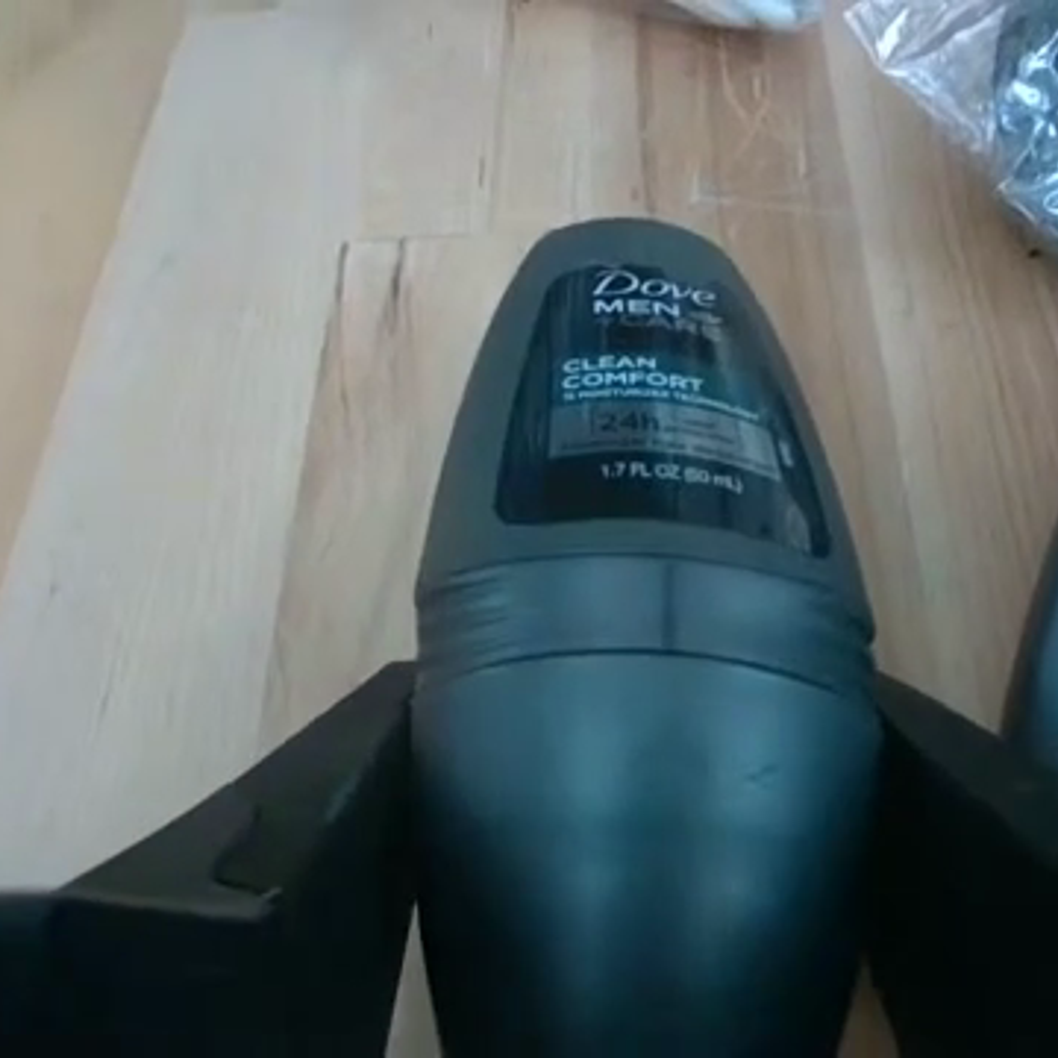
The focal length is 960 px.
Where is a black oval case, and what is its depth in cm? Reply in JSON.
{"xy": [650, 530], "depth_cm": 8.6}
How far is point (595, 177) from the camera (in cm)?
16.7
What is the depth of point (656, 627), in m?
0.080
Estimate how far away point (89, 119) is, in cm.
19.0
